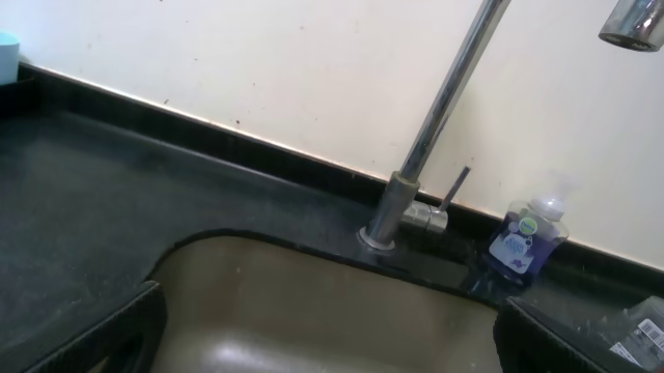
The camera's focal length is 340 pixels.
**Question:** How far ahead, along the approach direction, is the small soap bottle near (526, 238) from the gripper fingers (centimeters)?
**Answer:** 26.6cm

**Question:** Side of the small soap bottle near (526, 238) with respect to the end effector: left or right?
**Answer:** Right

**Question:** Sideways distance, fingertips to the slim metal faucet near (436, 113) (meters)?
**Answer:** 0.088m right

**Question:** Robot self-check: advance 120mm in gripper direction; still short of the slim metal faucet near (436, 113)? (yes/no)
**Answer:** Yes

